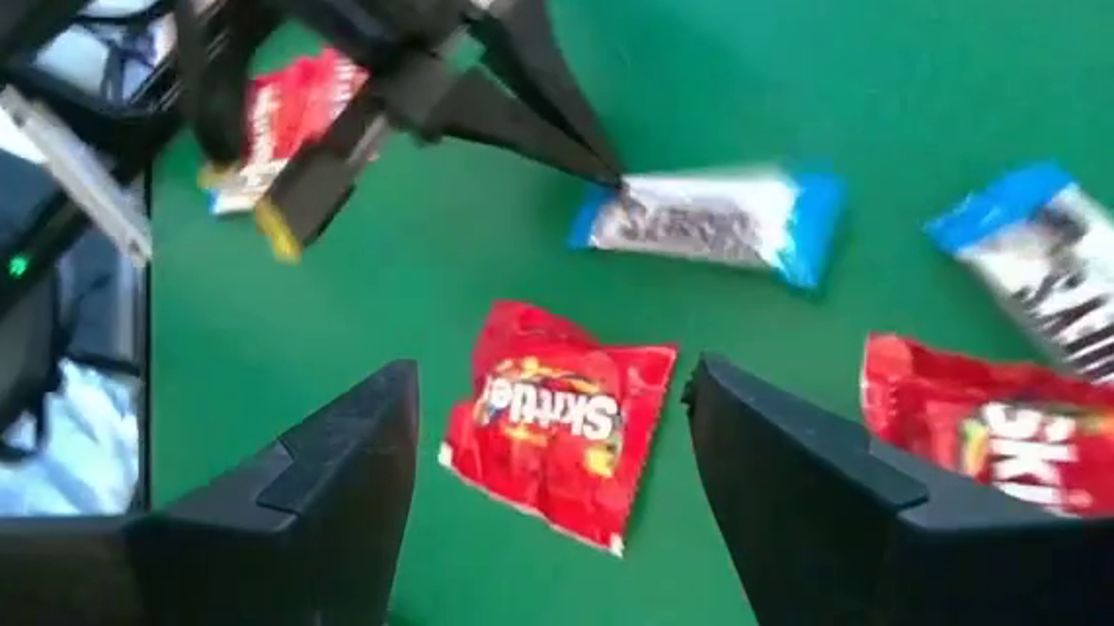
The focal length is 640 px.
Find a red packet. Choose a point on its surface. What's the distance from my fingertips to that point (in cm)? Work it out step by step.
Where the fingertips would meet: pixel (561, 383), depth ≈ 10.9 cm
Red packet: pixel (553, 424), depth ≈ 22.1 cm
Forward = object depth − fingertip depth = 22.1 − 10.9 = 11.2 cm
Right of the fingertips ≈ 0.8 cm
Down from the fingertips ≈ 3.3 cm
Total distance = √(forward² + right² + down²) = √(11.2² + 0.8² + 3.3²) = 11.7 cm
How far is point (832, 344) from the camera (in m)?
0.184
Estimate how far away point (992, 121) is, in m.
0.179
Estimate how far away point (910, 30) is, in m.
0.200
